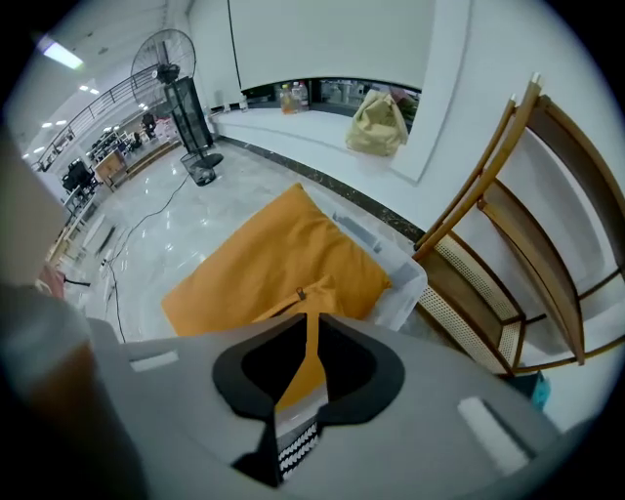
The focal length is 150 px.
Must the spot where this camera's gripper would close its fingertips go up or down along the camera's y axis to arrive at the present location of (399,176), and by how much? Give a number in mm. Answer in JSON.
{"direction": "up", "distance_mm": 355}

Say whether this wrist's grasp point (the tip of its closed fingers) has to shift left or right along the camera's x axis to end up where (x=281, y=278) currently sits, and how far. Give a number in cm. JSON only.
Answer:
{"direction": "left", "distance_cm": 5.7}

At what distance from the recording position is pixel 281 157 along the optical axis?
3.551 ft

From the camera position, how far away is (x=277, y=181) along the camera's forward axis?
1017mm

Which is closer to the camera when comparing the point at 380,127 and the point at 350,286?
the point at 350,286

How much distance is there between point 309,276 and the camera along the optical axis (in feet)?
1.020

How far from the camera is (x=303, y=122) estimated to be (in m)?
0.737

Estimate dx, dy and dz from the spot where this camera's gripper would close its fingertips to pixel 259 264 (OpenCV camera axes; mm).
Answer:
(-106, -16, 197)

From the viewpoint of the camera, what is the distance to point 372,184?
67.1 centimetres

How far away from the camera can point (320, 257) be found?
329mm

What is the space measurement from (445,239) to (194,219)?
1.430 metres

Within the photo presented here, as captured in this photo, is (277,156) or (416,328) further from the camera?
(277,156)

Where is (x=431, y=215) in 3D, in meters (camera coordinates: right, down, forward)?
(0.516, -0.137, 0.532)

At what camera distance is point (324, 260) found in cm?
32.9

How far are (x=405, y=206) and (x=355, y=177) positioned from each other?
0.294 meters

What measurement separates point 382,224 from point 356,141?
0.454 metres

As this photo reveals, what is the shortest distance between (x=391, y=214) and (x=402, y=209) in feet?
0.242

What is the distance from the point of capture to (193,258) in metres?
0.664

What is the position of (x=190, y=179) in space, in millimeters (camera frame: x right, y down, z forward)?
(-1252, -700, 1192)

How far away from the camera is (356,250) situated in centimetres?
36.5

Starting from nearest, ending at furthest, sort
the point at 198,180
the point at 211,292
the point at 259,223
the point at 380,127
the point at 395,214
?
the point at 211,292 < the point at 259,223 < the point at 380,127 < the point at 395,214 < the point at 198,180

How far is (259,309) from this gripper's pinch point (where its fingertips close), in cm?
20.7

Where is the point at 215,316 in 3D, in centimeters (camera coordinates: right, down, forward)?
(-19.9, 14.4, 25.6)

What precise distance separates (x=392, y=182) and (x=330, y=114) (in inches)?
26.57

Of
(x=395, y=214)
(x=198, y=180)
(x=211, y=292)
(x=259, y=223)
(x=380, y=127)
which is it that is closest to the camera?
(x=211, y=292)

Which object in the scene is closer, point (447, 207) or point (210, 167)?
point (447, 207)

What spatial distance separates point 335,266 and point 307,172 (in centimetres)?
87.3
